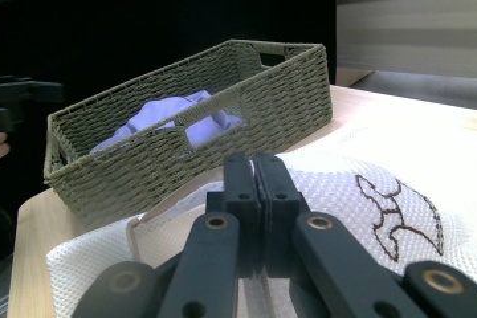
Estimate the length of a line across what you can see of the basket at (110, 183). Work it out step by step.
Actual span ≈ 37.3 cm
Edge pixels: (48, 184), (325, 64)
Apparent span = sqrt((325 - 48)^2 + (184 - 64)^2) = 302 px
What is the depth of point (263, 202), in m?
0.083
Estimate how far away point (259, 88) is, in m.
0.366
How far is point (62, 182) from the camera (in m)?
0.292
